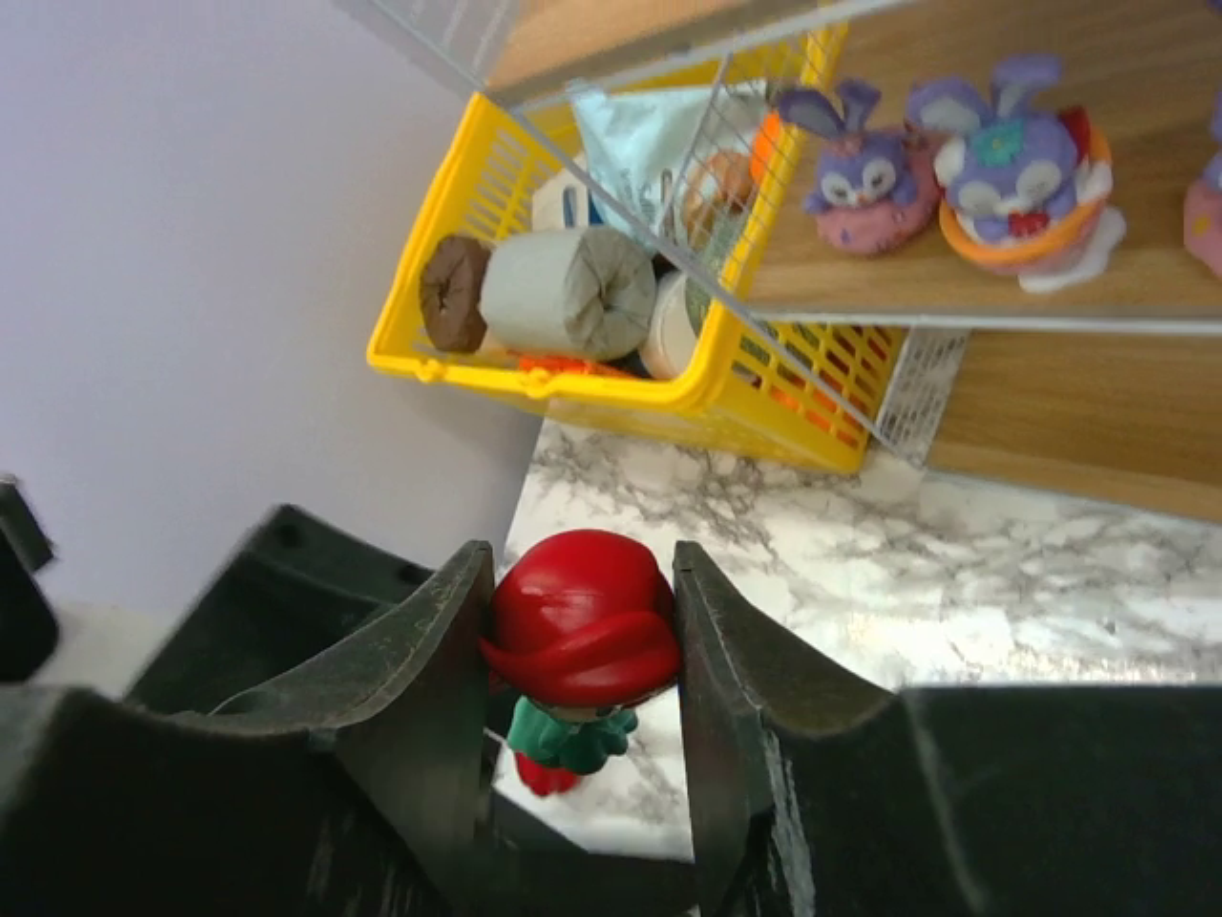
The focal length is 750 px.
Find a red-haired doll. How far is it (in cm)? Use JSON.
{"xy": [583, 640], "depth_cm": 12.6}
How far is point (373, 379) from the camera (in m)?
0.798
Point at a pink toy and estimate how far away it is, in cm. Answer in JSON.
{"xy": [875, 191], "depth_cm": 30.1}
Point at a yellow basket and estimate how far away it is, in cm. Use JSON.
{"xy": [739, 402], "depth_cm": 45.2}
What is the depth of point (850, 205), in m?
0.309
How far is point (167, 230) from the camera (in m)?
0.663
